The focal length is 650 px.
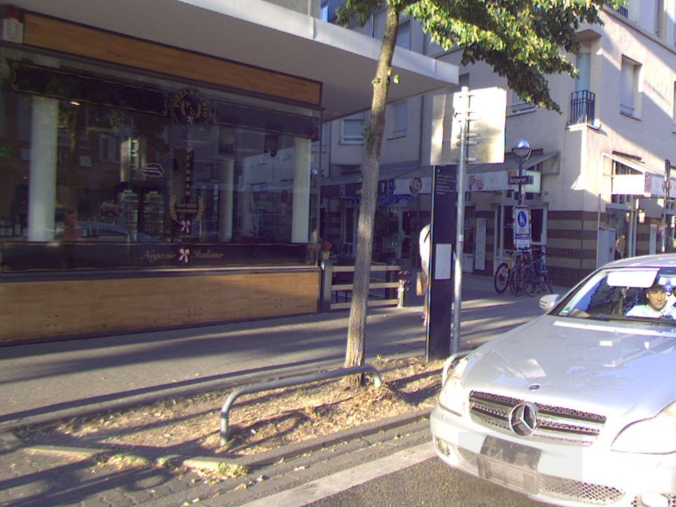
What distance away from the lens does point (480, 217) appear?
20544 mm

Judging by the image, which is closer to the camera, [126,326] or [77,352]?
[77,352]

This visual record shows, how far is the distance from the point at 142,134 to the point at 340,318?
35.4 feet

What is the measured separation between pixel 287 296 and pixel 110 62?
4.01 m

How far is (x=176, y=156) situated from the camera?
1838cm

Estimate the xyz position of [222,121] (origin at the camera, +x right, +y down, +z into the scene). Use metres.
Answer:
(-1.59, -1.79, 9.43)

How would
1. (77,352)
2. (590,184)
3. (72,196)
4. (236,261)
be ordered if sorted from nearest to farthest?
1. (77,352)
2. (236,261)
3. (590,184)
4. (72,196)

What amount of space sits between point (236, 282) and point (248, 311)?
0.48 metres

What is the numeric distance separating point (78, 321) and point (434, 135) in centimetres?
476

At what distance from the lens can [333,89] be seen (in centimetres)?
1141

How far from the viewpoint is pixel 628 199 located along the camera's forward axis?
18658 millimetres

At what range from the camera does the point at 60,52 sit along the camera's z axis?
807 centimetres

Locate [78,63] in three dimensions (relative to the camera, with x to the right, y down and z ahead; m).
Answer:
(-3.19, -2.29, 8.60)

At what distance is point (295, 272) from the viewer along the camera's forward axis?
10.4 m

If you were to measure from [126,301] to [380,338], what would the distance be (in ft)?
10.7

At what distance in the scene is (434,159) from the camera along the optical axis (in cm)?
716

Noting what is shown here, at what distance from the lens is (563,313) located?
471 cm

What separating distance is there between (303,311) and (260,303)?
0.78 m

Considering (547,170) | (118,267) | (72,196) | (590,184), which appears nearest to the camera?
(118,267)

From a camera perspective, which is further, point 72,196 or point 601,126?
point 72,196

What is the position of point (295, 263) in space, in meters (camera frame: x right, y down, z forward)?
(-0.63, 0.14, 10.44)

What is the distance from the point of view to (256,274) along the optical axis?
32.6 ft

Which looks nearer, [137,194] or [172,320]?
[172,320]
